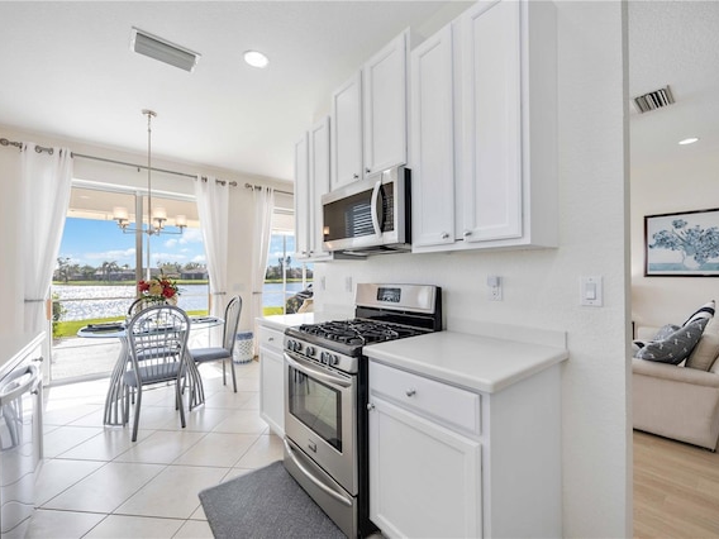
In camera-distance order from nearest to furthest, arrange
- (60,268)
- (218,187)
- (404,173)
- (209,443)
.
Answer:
(404,173), (209,443), (60,268), (218,187)

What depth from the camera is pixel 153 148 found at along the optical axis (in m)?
4.16

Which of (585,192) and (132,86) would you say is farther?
(132,86)

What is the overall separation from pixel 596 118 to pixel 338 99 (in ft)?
5.16

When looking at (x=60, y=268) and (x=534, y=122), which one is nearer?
(x=534, y=122)

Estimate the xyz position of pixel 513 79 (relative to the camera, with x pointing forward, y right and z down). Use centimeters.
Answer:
(134, 62, -76)

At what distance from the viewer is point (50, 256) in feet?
12.2

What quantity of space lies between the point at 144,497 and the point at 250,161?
381cm

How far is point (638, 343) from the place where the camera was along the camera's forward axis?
3.32 m

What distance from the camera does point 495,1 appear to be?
1397 mm

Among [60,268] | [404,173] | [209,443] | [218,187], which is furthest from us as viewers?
[218,187]

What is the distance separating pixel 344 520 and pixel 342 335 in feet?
2.81

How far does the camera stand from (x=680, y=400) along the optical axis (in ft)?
7.72

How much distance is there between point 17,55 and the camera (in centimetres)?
240

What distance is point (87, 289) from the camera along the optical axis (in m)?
4.19

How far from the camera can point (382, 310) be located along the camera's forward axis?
2234 millimetres

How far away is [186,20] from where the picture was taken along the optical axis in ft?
6.87

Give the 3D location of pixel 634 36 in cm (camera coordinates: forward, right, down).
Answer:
(209, 174, -147)

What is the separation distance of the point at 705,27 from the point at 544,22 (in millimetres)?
1511

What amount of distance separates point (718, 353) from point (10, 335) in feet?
15.6

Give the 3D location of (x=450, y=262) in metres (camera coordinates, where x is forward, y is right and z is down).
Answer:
(1.93, 0.52, -0.04)

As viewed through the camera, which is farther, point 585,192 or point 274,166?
point 274,166

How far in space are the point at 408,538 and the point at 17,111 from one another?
15.1 feet
